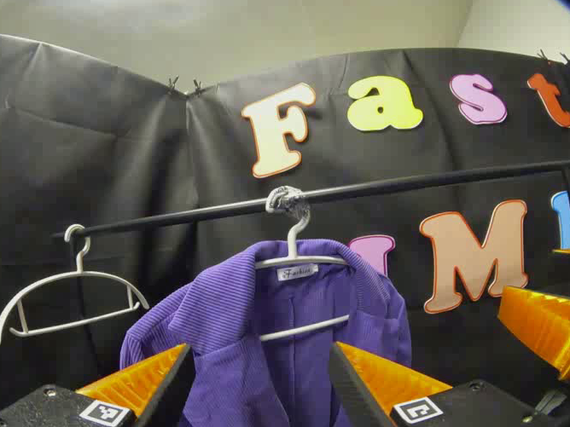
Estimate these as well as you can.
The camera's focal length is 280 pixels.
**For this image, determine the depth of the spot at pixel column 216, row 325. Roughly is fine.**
21 cm

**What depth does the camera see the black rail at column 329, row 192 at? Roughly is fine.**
30 cm

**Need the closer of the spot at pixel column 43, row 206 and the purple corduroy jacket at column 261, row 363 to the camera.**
the purple corduroy jacket at column 261, row 363

